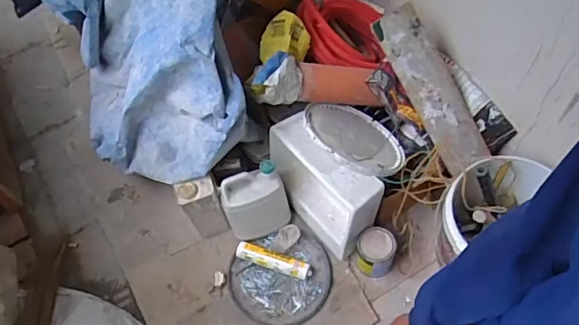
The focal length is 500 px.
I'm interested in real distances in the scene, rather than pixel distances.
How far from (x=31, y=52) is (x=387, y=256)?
4.983ft

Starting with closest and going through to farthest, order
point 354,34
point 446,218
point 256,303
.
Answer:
point 446,218 → point 256,303 → point 354,34

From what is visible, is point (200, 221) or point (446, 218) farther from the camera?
point (200, 221)

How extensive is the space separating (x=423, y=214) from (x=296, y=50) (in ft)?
2.018

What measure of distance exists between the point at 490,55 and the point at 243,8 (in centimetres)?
75.4

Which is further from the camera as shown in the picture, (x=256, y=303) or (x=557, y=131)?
(x=256, y=303)

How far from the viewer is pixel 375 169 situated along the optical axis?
131.3cm

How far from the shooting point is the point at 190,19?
1121 mm

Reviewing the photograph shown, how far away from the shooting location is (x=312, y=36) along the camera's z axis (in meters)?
1.496

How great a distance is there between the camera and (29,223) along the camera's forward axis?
1.570 m

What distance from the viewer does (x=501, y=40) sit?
1365 mm

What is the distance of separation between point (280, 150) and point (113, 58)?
2.010 feet

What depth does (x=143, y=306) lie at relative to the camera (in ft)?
4.771

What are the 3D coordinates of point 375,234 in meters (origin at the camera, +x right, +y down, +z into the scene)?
(0.239, 0.200, 1.390)

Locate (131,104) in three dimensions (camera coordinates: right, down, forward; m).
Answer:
(-0.410, -0.151, 1.304)

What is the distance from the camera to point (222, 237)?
1.511m

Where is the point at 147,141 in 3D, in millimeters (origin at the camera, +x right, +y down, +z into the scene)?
(-386, -56, 1369)

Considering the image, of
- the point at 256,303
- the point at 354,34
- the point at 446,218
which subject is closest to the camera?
the point at 446,218

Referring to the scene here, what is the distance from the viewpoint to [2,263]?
1.432 metres

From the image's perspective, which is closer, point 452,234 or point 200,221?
point 452,234

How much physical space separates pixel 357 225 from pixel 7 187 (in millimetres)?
1068

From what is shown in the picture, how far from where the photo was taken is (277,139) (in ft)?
4.637

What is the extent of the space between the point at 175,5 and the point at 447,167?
0.858 m
